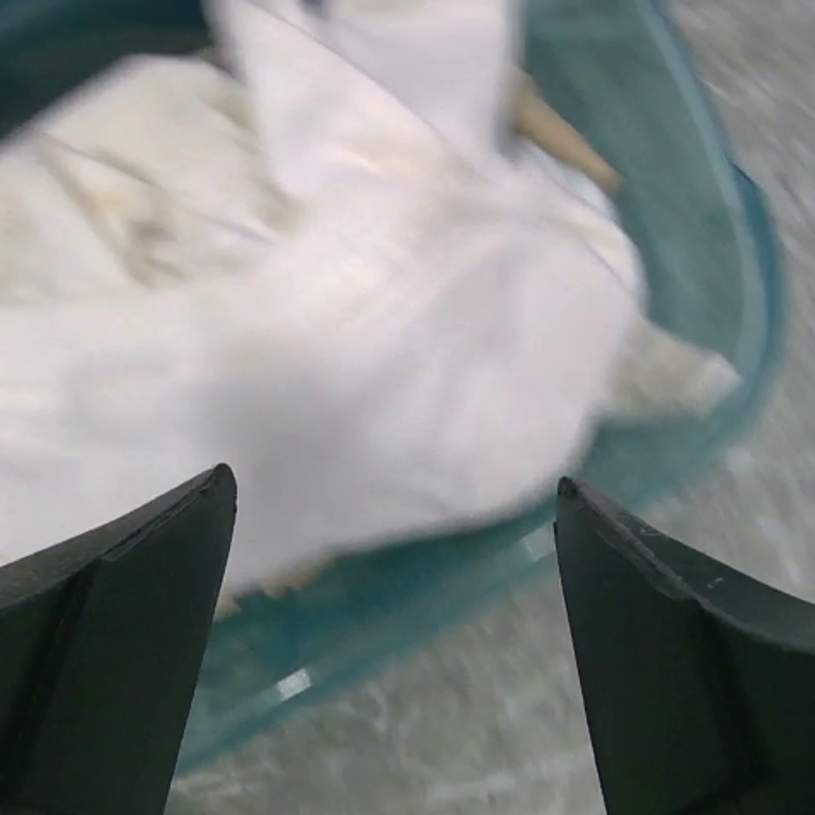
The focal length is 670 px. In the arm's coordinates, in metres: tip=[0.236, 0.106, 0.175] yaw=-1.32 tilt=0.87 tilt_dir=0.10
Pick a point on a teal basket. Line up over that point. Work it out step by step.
Teal basket: at (416, 594)
Where the gripper would land: (371, 464)
Offset right in the image ≈ 0.020 m
Offset up in the image ≈ -0.050 m
Image right, in the arm's axes = (cos(yaw), sin(yaw)) = (cos(-1.32), sin(-1.32)) = (0.248, -0.969)
Image up, in the arm's axes = (-sin(yaw), cos(yaw)) = (0.969, 0.248)
Move = offset right × image right + offset up × image up = 0.020 × (0.248, -0.969) + (-0.050) × (0.969, 0.248) = (-0.043, -0.032) m
New position = tip + move = (0.236, 0.106) + (-0.043, -0.032) = (0.193, 0.074) m
Length of the move = √((-0.043)² + (-0.032)²) = 0.054 m
Lined up before moving (within 0.02 m)? 0.054 ≥ 0.02, so no
